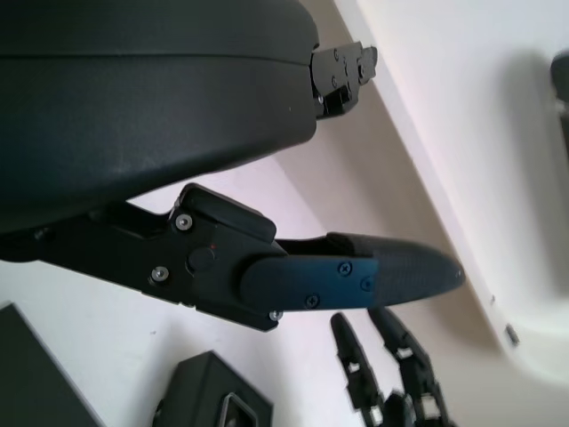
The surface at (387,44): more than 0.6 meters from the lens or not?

Nope.

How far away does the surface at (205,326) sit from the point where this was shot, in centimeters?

28.9 centimeters.

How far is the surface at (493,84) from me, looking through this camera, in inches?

Estimated at 18.6 inches.

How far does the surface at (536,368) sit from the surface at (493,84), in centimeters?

roughly 62.9 centimeters

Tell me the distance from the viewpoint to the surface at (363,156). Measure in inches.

Around 20.9 inches.

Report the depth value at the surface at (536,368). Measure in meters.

0.739 meters or so.

